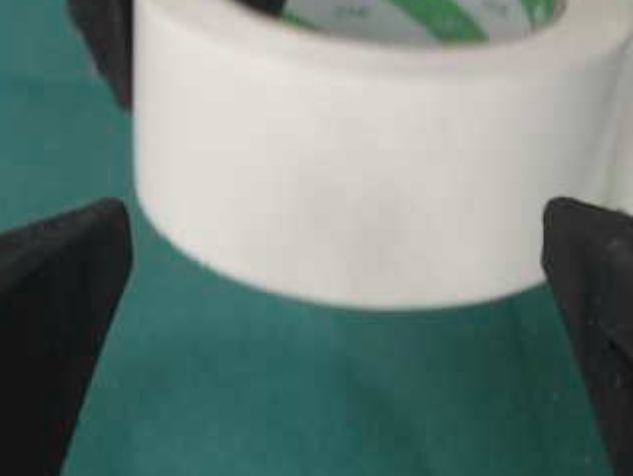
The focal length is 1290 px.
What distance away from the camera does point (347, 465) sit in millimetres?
349

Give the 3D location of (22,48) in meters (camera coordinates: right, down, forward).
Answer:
(-0.097, -0.062, 0.427)

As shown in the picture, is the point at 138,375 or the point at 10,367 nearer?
the point at 10,367

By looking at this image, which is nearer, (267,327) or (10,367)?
(10,367)

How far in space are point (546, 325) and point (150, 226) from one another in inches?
4.85

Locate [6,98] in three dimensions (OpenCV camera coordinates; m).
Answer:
(-0.098, -0.044, 0.412)

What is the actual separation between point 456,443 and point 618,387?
231 millimetres

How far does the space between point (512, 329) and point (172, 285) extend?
0.102m

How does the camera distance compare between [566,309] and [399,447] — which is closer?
[566,309]

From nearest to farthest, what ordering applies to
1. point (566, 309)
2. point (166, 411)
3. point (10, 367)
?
point (10, 367)
point (566, 309)
point (166, 411)

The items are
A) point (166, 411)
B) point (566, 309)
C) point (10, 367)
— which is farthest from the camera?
point (166, 411)

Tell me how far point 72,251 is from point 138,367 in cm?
22.7

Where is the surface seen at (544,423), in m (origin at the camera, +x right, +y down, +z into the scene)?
(0.065, 0.053, 0.369)

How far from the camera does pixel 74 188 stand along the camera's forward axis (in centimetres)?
39.3

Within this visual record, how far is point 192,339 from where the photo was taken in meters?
0.366

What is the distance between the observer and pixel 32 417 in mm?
131

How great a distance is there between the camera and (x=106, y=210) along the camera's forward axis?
0.484 ft

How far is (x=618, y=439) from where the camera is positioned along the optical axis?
13.2cm

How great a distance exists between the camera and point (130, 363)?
0.358 m

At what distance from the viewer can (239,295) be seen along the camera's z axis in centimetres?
37.9

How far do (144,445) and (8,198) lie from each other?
0.091 metres

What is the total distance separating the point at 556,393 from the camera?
376 millimetres
